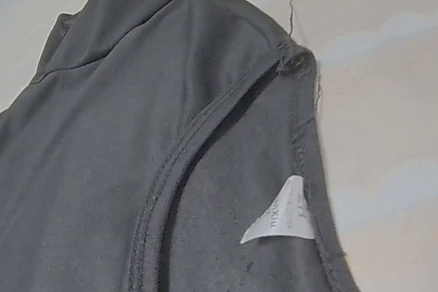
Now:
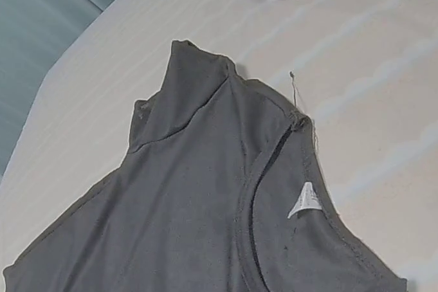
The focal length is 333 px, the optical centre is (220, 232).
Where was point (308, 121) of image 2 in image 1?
[310, 62]
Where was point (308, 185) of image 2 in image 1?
[294, 183]
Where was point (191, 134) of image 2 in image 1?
[115, 61]
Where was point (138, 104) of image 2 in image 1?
[62, 18]
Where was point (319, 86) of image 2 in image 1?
[336, 14]
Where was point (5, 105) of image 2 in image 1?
out of view
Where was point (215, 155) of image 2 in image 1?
[139, 97]
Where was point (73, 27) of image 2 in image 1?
out of view
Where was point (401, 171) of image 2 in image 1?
out of view
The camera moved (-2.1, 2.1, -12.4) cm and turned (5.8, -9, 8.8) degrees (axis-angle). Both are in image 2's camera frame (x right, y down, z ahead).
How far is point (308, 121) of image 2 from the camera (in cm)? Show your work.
Match in image 1: (310, 62)
Lens distortion: too large to triangulate
Depth ≈ 26.0 cm
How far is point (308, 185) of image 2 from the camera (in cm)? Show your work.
Match in image 1: (294, 183)
Lens distortion: small
Without the rotation = (294, 183) rotated by (-5.8, 9, -8.8) degrees = (344, 200)
Disparity in x = 344 − 308 = 36 px
Pixels from centre = 344 − 220 = 124 px
Depth = (focal length × move right − pixels from centre × move ahead) ÷ disparity = (333 × (-2.1) − 124 × (-12.4)) ÷ 36 = (-699.3 − (-1537.6)) ÷ 36 = 838.3 ÷ 36 = 23.3 cm
